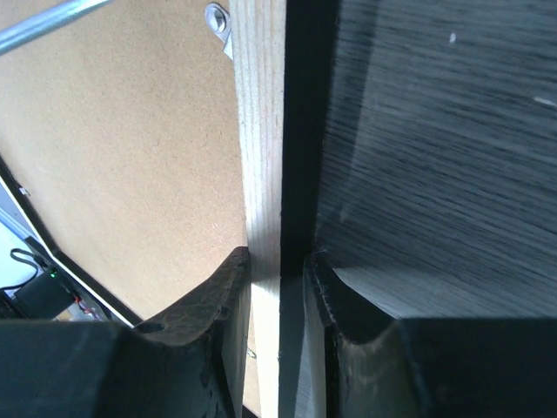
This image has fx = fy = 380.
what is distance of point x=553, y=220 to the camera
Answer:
roughly 8.1 centimetres
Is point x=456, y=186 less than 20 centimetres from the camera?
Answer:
yes
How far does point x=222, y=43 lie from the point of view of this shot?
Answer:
roughly 10.0 centimetres
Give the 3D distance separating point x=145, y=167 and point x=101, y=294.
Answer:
roughly 28.0 centimetres
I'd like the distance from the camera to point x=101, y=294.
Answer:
roughly 39.5 centimetres
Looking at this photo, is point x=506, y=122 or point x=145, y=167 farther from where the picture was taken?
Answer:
point x=145, y=167
